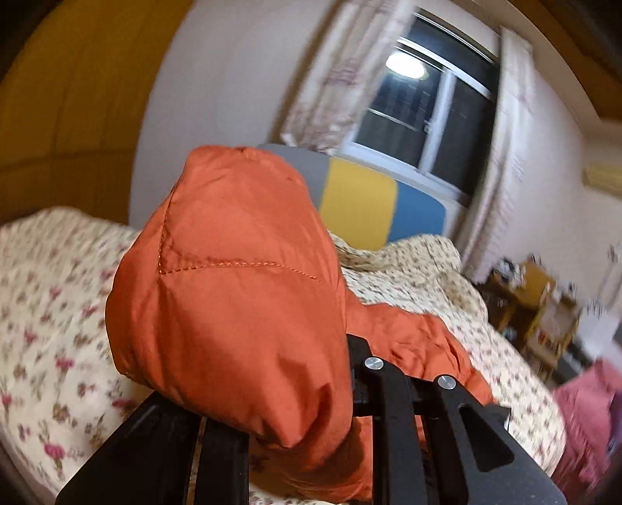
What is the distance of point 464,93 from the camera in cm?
121.5

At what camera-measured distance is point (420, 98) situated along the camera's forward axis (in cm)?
135.2

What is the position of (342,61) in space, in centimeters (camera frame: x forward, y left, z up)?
(97.5, -17.1, 108.8)

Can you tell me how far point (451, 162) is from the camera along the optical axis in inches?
55.77

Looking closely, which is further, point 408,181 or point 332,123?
point 408,181

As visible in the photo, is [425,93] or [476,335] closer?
[476,335]

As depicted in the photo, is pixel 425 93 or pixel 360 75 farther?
pixel 425 93

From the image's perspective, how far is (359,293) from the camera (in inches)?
23.31

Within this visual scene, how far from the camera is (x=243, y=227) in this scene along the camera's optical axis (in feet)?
0.234

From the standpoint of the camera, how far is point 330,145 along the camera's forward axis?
3.954 ft

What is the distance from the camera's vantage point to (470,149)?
137.2cm

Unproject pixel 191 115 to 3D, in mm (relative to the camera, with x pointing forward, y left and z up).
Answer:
(1205, 780, 935)

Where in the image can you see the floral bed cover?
(46, 295)

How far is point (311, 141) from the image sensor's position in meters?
1.192

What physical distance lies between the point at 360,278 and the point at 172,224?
2.642 feet

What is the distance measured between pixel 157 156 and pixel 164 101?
0.405 meters

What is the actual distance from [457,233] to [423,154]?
0.625 meters
